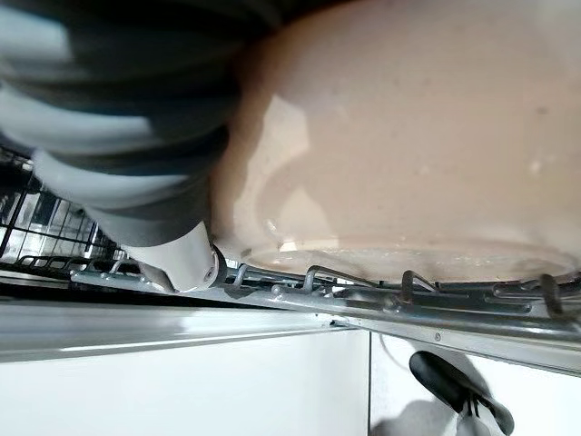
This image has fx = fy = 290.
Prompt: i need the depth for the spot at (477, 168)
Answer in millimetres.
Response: It's about 64 millimetres away.

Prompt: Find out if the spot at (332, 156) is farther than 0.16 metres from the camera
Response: no

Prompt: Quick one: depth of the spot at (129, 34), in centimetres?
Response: 4.3 centimetres or so.

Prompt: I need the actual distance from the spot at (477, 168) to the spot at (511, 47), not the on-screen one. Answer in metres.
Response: About 0.024 metres, straight-line.

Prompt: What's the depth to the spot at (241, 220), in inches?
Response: The spot at (241, 220) sits about 3.8 inches away.

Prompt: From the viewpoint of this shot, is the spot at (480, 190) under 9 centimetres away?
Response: yes

